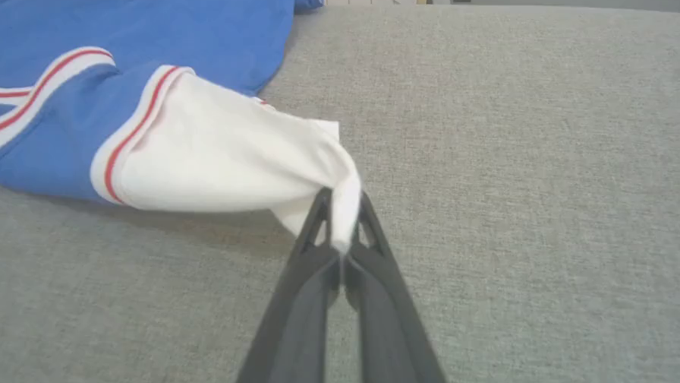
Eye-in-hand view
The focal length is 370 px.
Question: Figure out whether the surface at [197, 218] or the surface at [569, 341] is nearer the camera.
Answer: the surface at [569, 341]

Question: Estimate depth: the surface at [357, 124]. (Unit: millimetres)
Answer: 208 mm

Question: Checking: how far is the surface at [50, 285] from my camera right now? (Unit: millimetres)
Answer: 163 mm

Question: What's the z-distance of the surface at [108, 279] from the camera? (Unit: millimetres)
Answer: 164 mm

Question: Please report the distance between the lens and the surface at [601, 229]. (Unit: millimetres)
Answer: 167 mm

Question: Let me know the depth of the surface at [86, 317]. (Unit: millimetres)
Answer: 155 mm

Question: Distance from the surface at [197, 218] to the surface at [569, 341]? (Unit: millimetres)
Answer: 162 mm

